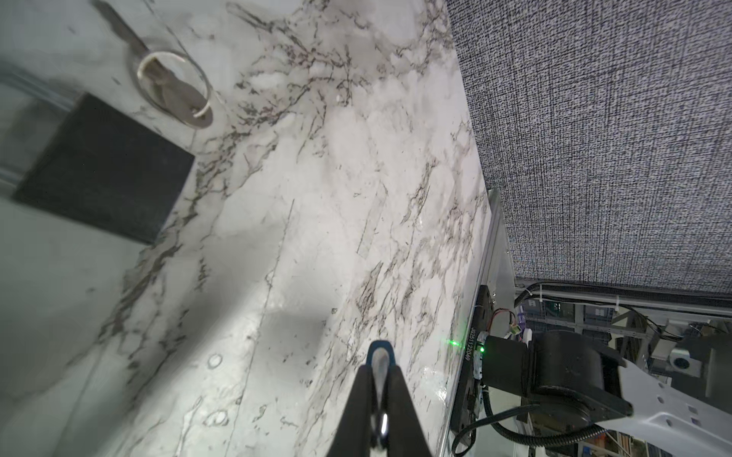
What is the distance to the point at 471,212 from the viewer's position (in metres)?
0.380

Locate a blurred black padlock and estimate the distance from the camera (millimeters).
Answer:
[103,166], 71 millimeters

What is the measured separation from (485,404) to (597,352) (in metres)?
0.160

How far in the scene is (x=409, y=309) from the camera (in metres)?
0.228

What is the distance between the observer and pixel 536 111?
40.6 centimetres

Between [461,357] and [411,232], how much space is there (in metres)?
0.201

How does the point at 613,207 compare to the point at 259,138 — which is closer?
the point at 259,138

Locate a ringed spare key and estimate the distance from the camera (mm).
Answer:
(174, 87), 92 mm

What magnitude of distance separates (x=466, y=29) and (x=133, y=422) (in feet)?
1.625

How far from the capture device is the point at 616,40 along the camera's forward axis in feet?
1.049

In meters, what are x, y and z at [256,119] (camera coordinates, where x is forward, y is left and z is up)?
(0.117, 0.055, 0.049)

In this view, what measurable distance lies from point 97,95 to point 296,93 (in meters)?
0.077

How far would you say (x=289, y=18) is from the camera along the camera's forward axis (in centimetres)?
13.2

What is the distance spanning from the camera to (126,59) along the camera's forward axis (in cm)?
8.3

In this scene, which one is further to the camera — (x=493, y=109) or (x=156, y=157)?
(x=493, y=109)

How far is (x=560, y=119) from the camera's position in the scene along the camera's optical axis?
40.0cm

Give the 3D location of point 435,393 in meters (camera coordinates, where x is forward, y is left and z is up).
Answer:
(0.271, -0.062, -0.157)

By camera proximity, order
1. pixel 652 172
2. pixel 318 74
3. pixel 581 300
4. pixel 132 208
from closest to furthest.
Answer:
pixel 132 208 < pixel 318 74 < pixel 652 172 < pixel 581 300

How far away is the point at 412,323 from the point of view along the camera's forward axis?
0.233m
